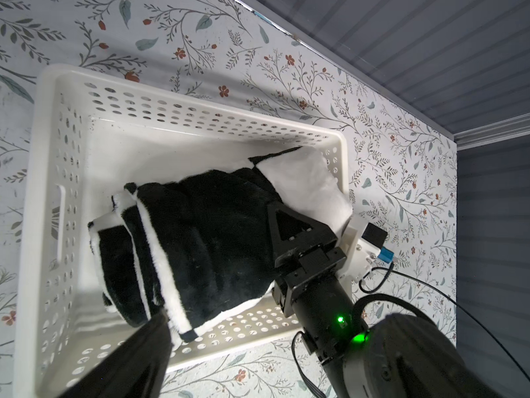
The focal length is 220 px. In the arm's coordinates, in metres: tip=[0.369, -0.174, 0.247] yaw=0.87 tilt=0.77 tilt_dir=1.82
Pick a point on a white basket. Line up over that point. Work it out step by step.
White basket: at (117, 131)
Where the gripper would land: (210, 276)
Error right in the picture ≈ -0.089 m
Error up in the picture ≈ 0.147 m
Picture right, in the arm's axes = (cos(yaw), sin(yaw)) = (cos(0.87), sin(0.87)) = (0.645, 0.764)
Picture up, in the arm's axes = (-sin(yaw), cos(yaw)) = (-0.764, 0.645)
Move = error right × picture right + error up × picture up = -0.089 × (0.645, 0.764) + 0.147 × (-0.764, 0.645) = (-0.170, 0.027) m
Goal = tip + move = (0.369, -0.174) + (-0.170, 0.027) = (0.199, -0.147) m
Length of the move = √((-0.170)² + 0.027²) = 0.172 m
Lined up before moving (within 0.02 m)? 0.172 ≥ 0.02, so no
